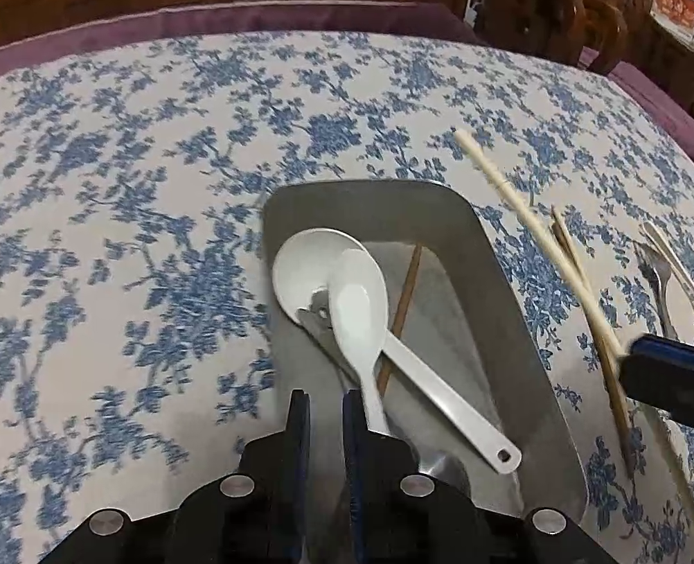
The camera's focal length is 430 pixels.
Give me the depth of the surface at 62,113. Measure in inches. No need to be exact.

The camera is 14 in from the surface at 62,113.

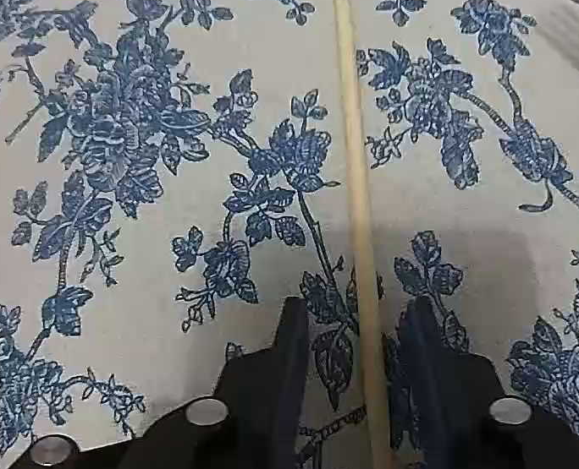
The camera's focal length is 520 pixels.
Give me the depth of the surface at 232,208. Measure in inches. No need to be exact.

The camera is 6 in from the surface at 232,208.

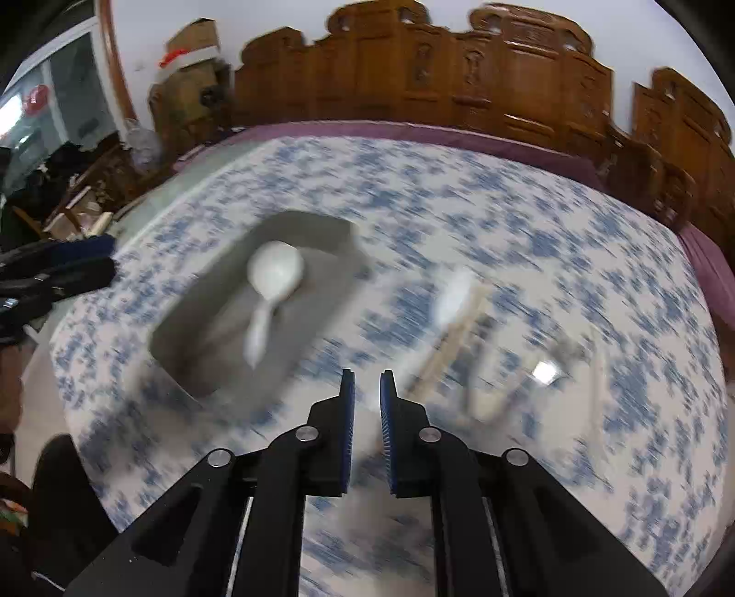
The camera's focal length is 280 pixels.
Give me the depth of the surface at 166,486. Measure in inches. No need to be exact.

The camera is 6 in from the surface at 166,486.

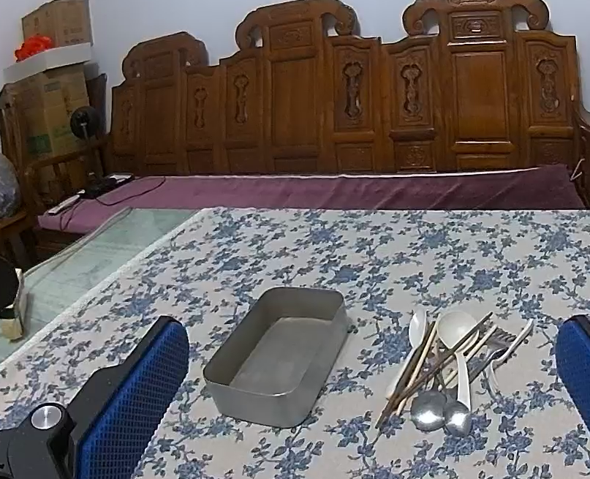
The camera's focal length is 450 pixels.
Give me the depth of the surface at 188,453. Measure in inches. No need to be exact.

The camera is 18 in from the surface at 188,453.

